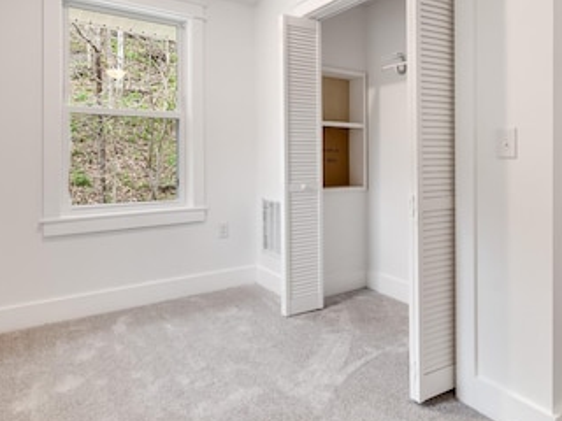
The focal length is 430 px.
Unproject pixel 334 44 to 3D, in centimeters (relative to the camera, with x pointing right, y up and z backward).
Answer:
(45, 138, -342)

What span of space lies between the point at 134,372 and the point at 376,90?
8.68ft

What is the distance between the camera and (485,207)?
6.24 feet

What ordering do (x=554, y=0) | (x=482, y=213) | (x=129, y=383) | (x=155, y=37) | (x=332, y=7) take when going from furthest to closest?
(x=155, y=37)
(x=332, y=7)
(x=129, y=383)
(x=482, y=213)
(x=554, y=0)

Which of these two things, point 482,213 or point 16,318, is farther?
point 16,318

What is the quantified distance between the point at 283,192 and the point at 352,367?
1.18 m

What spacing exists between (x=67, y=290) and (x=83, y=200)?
61 cm

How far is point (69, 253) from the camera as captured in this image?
3.09m

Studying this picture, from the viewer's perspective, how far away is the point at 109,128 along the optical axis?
3.23 m

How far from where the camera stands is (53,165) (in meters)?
2.95

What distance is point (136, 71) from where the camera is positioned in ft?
10.8

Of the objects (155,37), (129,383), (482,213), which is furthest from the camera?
(155,37)

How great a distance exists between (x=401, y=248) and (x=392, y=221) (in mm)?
221

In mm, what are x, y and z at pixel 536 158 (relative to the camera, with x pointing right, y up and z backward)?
(1018, 212, -1676)

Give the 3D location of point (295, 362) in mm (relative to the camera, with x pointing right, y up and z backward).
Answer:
(89, -800, -2509)

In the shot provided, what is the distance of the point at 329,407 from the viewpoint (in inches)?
82.3

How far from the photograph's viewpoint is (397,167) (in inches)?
135

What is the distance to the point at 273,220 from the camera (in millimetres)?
3614

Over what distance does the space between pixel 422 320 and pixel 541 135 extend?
953 mm

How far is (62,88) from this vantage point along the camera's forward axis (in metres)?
2.95

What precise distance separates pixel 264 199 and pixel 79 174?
1.42 metres

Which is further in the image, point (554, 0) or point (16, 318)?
point (16, 318)

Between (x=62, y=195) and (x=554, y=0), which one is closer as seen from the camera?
(x=554, y=0)
